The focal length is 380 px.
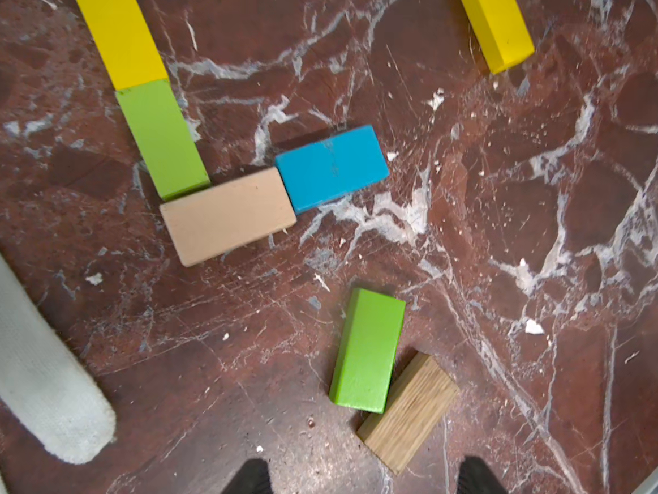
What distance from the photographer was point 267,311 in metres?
0.211

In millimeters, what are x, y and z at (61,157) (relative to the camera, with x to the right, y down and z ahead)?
(-125, -39, 194)

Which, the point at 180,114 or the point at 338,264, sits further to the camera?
the point at 338,264

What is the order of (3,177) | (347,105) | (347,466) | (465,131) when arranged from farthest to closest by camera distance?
(465,131) → (347,105) → (347,466) → (3,177)

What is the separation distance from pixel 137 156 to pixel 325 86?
0.356 ft

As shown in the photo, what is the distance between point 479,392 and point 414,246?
0.329 ft

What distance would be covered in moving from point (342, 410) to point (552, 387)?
0.512 ft

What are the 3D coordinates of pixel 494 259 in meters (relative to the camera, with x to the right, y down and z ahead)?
(0.114, 0.008, 0.251)

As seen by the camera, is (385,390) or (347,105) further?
(347,105)

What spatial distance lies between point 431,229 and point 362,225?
4.8 cm

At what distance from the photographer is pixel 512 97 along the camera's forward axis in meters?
0.268

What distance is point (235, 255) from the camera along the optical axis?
20.9 cm

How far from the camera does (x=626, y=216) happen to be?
0.288m

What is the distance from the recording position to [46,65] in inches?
7.72

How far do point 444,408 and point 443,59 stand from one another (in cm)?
21.2

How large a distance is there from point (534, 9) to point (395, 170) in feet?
0.567

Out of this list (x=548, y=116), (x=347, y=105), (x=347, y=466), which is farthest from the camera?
(x=548, y=116)

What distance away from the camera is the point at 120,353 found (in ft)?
0.629

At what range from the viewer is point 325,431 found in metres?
0.213

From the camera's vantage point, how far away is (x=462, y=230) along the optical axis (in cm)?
24.7

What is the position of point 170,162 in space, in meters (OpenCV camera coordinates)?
(-0.076, -0.038, 0.193)

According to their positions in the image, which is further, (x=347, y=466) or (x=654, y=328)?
(x=654, y=328)

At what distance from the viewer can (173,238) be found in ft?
0.620
